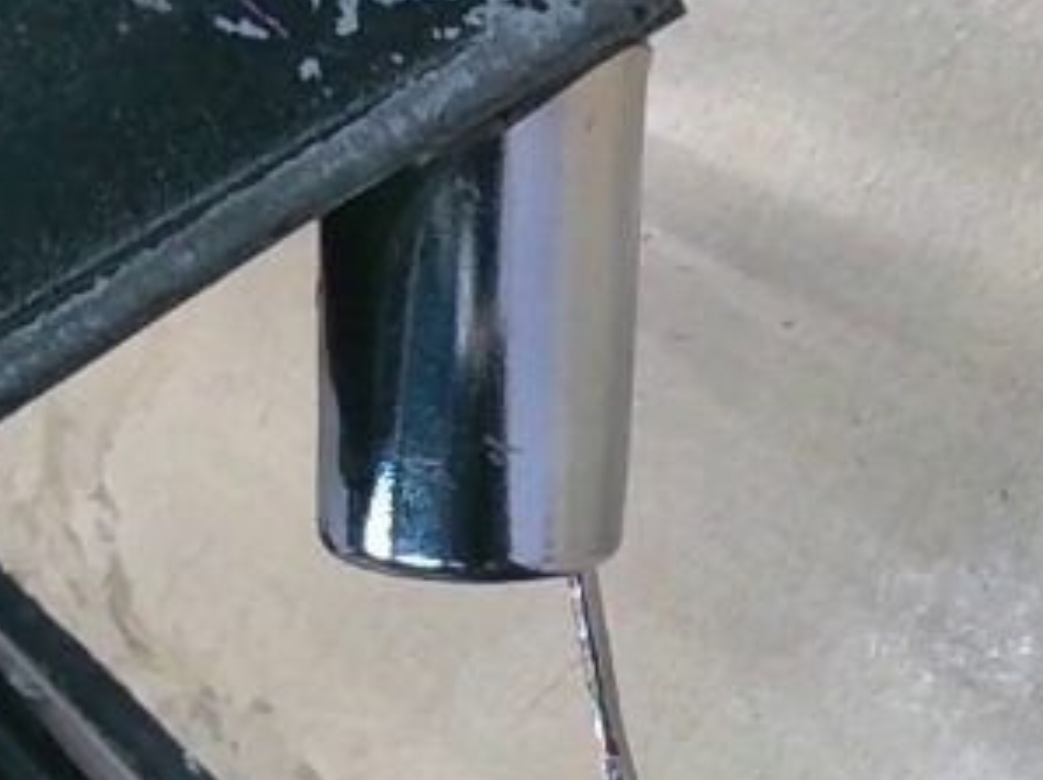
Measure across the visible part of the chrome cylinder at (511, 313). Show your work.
Actual span ≈ 2.3 cm
Endpoints: (319, 306), (634, 318)
Span in pixels = sqrt((634 - 319)^2 + (318 - 306)^2) = 315 px
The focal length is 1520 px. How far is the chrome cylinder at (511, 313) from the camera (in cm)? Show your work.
Distance from the camera = focal length * actual span / span in pixels = 1520 * 2.3 / 315 = 11.1 cm
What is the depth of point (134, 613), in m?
0.34
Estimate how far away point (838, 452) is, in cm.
20.9
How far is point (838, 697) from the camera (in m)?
0.21
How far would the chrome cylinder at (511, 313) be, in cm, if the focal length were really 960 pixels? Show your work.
Distance from the camera = focal length * actual span / span in pixels = 960 * 2.3 / 315 = 7.0 cm
